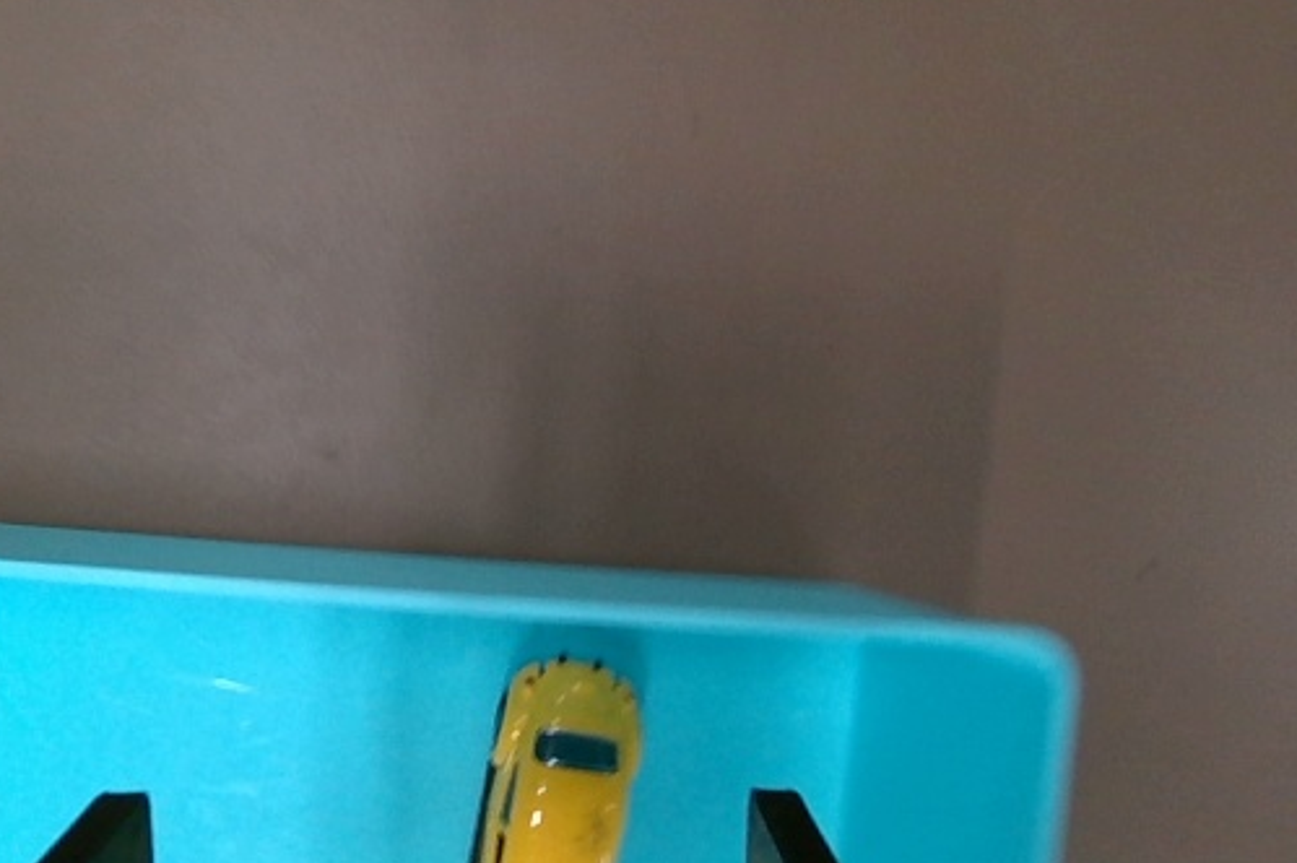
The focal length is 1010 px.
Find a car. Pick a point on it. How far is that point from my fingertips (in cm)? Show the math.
Where the fingertips would meet: pixel (451, 810), depth ≈ 16.4 cm
Car: pixel (552, 861), depth ≈ 28.4 cm
Ahead = object depth - fingertip depth = 28.4 - 16.4 = 12.0 cm
Right of the fingertips ≈ 2.1 cm
Down from the fingertips ≈ 6.0 cm
Straight-line distance = √(ahead² + right² + down²) = √(12.0² + 2.1² + 6.0²) = 13.6 cm
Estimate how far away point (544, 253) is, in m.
0.328
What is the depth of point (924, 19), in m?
0.335
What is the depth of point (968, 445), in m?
0.342
